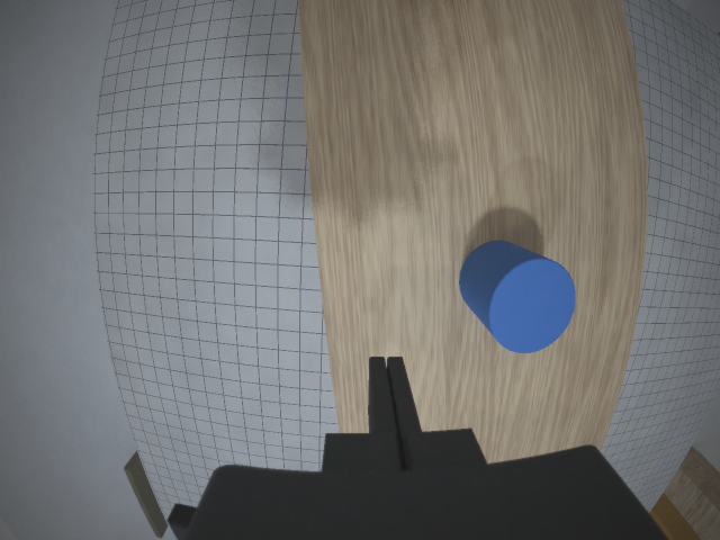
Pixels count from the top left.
The fingertips would draw level with the cylinder after a forward move of 7.1 cm.
The side of the gripper that the spot at pixel (104, 234) is on is the left.
For a straight-on approach to the spot at pixel (546, 269), shift the end effector 9.8 cm right and 2.4 cm up.
The forward offset of the spot at pixel (104, 234) from the gripper's fingertips along the tool axis is 14.2 cm.
Laterally, the cylinder lies away from the gripper tips by 8.1 cm right.
The lateral offset of the spot at pixel (439, 426) from the gripper fingertips is 6.2 cm right.
